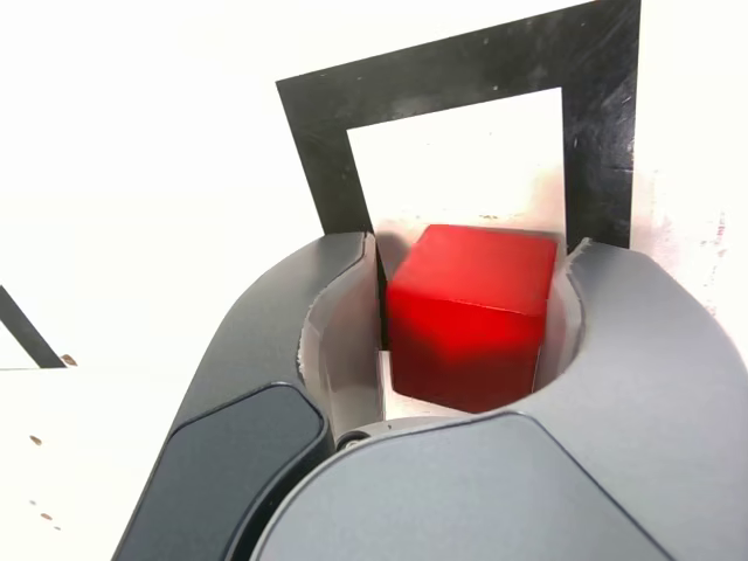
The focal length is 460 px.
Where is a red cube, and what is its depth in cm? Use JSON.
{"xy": [469, 291], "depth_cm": 11.4}
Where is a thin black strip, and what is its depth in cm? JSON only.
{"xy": [16, 321], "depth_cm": 22.9}
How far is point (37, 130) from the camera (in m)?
0.163
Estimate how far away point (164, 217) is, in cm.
17.2
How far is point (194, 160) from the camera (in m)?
0.156
